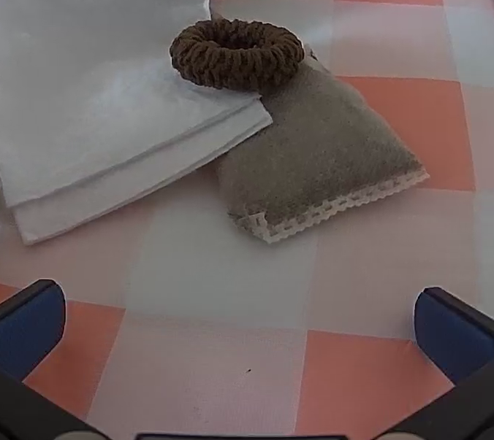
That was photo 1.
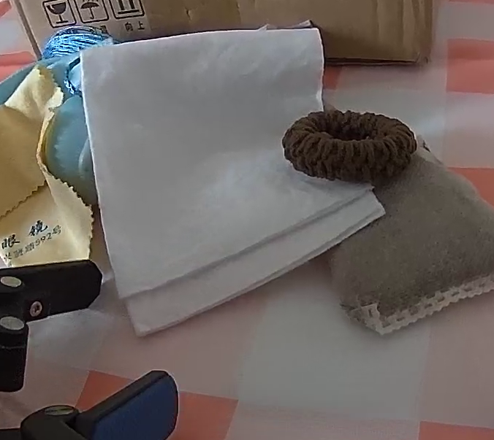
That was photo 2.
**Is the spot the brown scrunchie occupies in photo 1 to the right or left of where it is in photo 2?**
left

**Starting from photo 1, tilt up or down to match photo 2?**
up

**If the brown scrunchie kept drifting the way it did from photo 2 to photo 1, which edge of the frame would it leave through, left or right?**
left

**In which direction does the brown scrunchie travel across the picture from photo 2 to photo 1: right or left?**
left

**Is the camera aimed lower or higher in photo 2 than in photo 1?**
higher

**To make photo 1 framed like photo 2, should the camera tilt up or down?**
up

